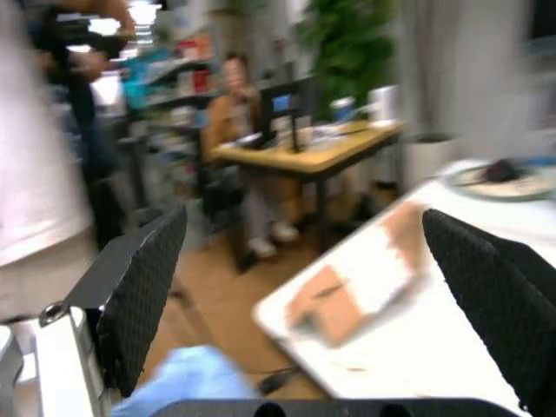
Which of pixel (204, 323) or pixel (350, 332) is the shorter distance from the camera?

Pixel (350, 332), it seems.

Which of pixel (411, 130) or the flattened cardboard box at (348, 291) is the shorter distance from the camera?

The flattened cardboard box at (348, 291), it seems.

Which of pixel (257, 366) or pixel (483, 39) is the shorter distance from the camera?

Pixel (257, 366), it seems.

Has pixel (347, 92) got more than 2m of space between it and the camera?

yes

